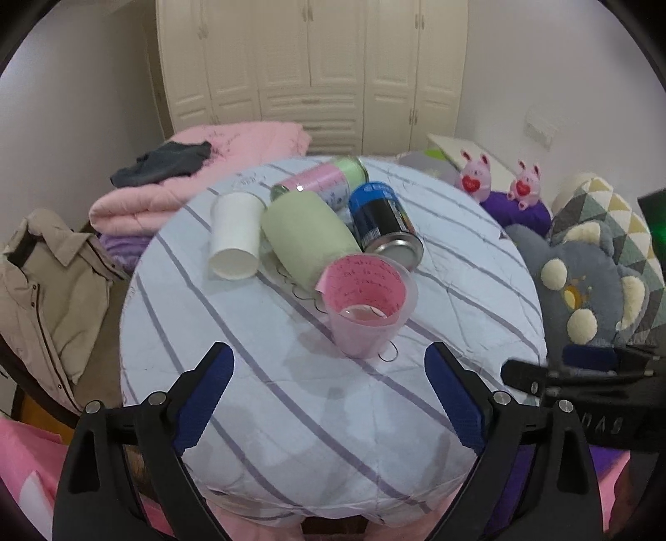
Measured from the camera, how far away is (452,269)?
0.270 m

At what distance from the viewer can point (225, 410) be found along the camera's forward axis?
0.549ft

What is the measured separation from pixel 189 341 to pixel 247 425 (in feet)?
0.320

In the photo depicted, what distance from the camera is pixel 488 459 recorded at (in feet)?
0.139

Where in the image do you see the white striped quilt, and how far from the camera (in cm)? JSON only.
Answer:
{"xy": [291, 395], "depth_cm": 18.0}

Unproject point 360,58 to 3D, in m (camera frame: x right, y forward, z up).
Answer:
(0.235, 1.314, 1.502)

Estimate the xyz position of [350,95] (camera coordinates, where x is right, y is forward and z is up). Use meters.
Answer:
(0.168, 1.532, 1.286)

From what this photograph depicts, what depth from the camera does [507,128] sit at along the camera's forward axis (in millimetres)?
1046

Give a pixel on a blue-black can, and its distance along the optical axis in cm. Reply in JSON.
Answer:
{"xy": [385, 223], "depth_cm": 23.7}

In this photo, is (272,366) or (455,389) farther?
(272,366)

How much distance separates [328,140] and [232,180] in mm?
1627

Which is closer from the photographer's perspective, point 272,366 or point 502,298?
point 272,366

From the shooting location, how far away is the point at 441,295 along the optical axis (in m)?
0.245

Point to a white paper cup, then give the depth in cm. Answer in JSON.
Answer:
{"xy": [233, 239], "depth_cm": 23.7}

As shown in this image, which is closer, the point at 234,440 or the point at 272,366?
the point at 234,440

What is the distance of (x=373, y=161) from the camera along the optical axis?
472 mm

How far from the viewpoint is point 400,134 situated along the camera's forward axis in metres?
1.740

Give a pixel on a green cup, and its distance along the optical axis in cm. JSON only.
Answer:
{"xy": [305, 239], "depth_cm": 22.2}

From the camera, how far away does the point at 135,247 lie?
855 millimetres

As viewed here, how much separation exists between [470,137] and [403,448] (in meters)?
2.004

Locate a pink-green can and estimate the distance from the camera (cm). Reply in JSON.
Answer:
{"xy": [321, 182], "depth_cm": 30.1}

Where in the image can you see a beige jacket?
[45, 287]

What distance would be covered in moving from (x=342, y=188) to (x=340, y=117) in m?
1.708
